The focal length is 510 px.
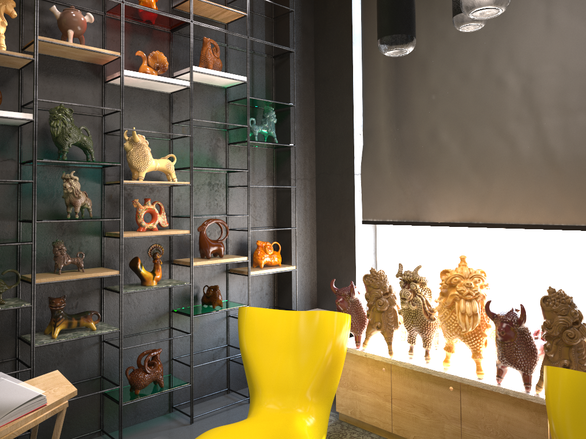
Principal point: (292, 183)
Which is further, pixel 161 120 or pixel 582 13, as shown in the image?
pixel 161 120

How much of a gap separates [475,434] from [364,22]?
9.87ft

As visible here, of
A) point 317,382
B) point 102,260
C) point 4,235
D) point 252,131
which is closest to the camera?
point 317,382

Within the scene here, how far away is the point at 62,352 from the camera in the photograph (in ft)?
10.1

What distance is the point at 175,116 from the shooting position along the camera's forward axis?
12.1 ft

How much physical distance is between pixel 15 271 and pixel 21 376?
0.65 meters

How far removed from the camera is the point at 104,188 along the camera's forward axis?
10.8 feet

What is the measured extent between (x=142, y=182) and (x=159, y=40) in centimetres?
110

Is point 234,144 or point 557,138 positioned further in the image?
point 234,144

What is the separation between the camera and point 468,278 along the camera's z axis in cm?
269

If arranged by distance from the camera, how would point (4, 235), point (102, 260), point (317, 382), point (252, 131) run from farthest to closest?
point (252, 131)
point (102, 260)
point (4, 235)
point (317, 382)

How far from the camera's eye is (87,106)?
9.77ft

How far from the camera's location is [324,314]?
8.92 ft

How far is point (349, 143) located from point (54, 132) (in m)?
2.22

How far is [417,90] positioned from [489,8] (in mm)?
4400

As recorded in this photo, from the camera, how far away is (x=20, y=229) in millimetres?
2943

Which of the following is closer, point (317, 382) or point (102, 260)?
point (317, 382)

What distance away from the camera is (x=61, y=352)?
3.08m

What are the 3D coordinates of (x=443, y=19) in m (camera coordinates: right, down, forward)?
(1.06, -1.15, 3.55)

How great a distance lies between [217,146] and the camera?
3.94 m

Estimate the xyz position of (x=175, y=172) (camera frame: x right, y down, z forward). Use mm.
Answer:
(-850, -77, 3677)

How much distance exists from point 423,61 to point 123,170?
86.8 inches

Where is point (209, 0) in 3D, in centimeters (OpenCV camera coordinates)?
(-65, -142, 393)
